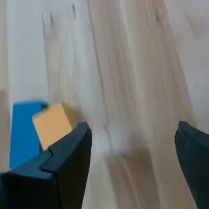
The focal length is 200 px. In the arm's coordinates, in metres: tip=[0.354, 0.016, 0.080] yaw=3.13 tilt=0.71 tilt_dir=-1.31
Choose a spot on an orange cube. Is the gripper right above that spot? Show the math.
Orange cube: pixel (54, 124)
Spot straight below the gripper: (145, 145)
Offset right in the picture ≈ -0.068 m
Offset up in the picture ≈ 0.015 m
Picture right, in the arm's axes = (cos(yaw), sin(yaw)) = (cos(3.13), sin(3.13)) = (-1.000, 0.012)
Picture up, in the arm's axes = (-sin(yaw), cos(yaw)) = (-0.012, -1.000)
Move = offset right · picture right + offset up · picture up = -0.068 · (-1.000, 0.012) + 0.015 · (-0.012, -1.000) = (0.068, -0.016) m
Goal = tip + move = (0.354, 0.016) + (0.068, -0.016) = (0.422, 0.000) m
Length of the move = √(0.068² + (-0.016)²) = 0.070 m
Lined up (within 0.02 m)? 0.070 ≥ 0.02, so no
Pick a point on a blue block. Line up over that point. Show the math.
Blue block: pixel (26, 133)
Spot straight below the gripper: (145, 145)
Offset right in the picture ≈ -0.102 m
Offset up in the picture ≈ 0.011 m
Picture right, in the arm's axes = (cos(yaw), sin(yaw)) = (cos(3.13), sin(3.13)) = (-1.000, 0.012)
Picture up, in the arm's axes = (-sin(yaw), cos(yaw)) = (-0.012, -1.000)
Move = offset right · picture right + offset up · picture up = -0.102 · (-1.000, 0.012) + 0.011 · (-0.012, -1.000) = (0.102, -0.012) m
Goal = tip + move = (0.354, 0.016) + (0.102, -0.012) = (0.456, 0.004) m
Length of the move = √(0.102² + (-0.012)²) = 0.103 m
Already lined up (within 0.02 m)? 0.103 ≥ 0.02, so no
